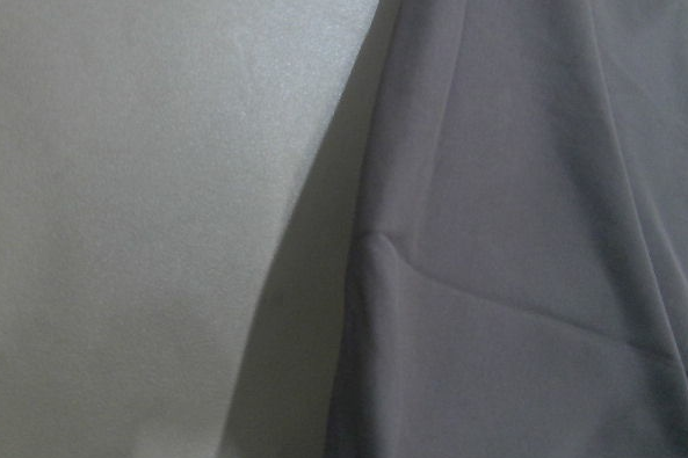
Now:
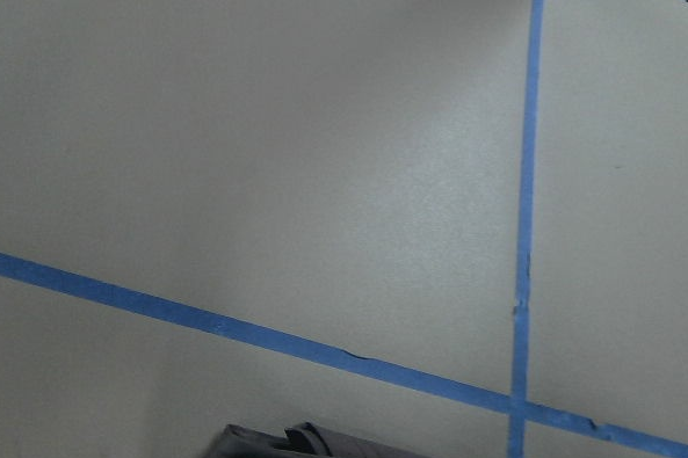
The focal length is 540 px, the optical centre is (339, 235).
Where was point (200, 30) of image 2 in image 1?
out of view
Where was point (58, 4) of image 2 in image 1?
out of view
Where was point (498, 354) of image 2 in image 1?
out of view
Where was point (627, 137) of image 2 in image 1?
out of view
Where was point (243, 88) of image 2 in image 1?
out of view
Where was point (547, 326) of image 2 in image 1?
out of view
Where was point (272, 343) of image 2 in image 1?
out of view
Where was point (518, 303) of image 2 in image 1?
out of view
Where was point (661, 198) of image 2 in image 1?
out of view
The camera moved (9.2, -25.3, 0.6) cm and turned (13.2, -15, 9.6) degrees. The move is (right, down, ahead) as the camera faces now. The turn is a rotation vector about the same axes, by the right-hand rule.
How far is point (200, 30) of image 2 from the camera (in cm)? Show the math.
Same point in image 1: out of view, so can't triangulate
Depth ≈ 32.6 cm
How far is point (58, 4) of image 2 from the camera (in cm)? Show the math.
Same point in image 1: out of view, so can't triangulate
Depth ≈ 30.5 cm
